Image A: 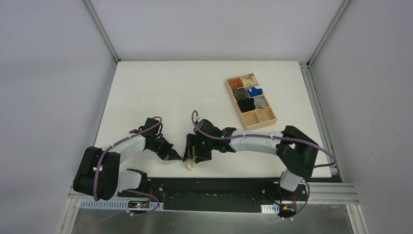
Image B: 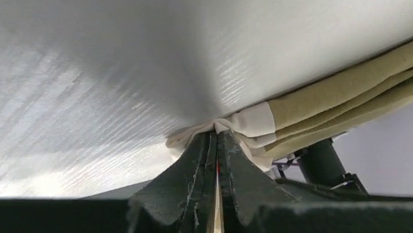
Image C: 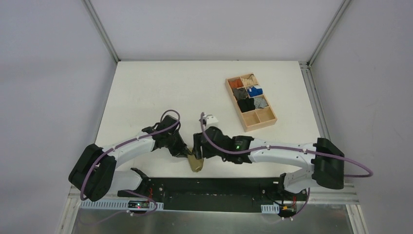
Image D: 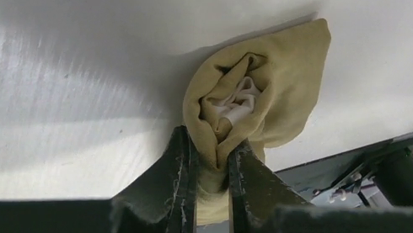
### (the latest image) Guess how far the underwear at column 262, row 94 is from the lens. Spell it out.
Thirteen centimetres.

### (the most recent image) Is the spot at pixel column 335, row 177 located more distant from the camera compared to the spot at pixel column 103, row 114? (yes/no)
Yes.

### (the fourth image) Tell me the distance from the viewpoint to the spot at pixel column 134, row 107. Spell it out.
Fourteen centimetres.

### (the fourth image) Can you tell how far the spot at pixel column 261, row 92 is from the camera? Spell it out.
Thirteen centimetres.

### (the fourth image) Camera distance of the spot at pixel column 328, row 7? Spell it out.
Fourteen centimetres.

